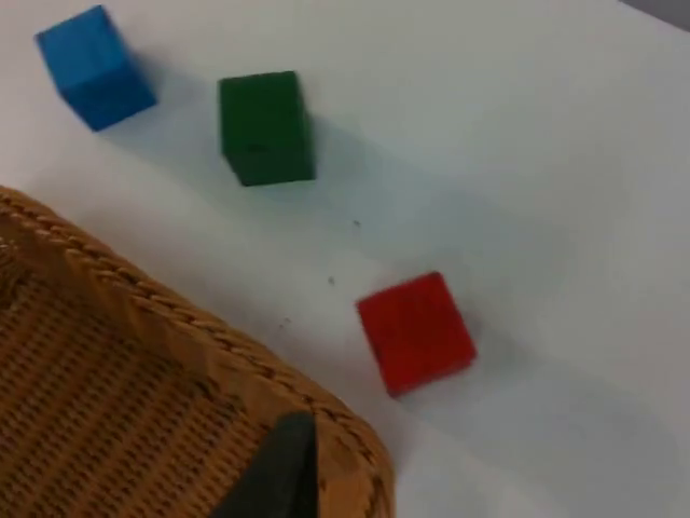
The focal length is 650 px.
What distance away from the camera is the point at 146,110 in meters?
0.45

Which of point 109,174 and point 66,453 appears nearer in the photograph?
point 66,453

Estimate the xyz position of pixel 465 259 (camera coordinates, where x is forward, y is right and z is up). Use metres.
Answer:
(0.397, 0.073, 0.011)

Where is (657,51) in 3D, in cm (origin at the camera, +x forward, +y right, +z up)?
(42.9, 20.3, 14.7)

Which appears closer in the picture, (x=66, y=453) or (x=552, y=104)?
(x=66, y=453)

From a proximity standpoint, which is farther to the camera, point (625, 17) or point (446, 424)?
point (625, 17)

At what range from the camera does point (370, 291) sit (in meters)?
0.40

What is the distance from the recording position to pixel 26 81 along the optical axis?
46.4cm

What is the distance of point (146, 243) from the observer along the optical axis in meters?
0.42

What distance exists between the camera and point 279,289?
15.79 inches

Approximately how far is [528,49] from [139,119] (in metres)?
0.26

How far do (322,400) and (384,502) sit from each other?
0.05 m

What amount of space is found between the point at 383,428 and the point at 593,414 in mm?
115

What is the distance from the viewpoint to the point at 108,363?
0.39 m

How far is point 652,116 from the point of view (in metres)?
0.42

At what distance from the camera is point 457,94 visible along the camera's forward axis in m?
0.43

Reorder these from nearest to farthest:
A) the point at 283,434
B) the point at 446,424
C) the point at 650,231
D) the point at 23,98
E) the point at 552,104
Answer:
1. the point at 283,434
2. the point at 446,424
3. the point at 650,231
4. the point at 552,104
5. the point at 23,98

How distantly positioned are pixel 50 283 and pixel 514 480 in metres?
0.29

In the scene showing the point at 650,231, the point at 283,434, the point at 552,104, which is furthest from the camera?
the point at 552,104

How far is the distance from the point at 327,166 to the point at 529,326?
0.527 feet

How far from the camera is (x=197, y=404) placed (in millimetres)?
375

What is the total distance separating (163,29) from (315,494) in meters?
0.43

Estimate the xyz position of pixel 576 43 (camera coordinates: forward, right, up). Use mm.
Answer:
(436, 153, 154)
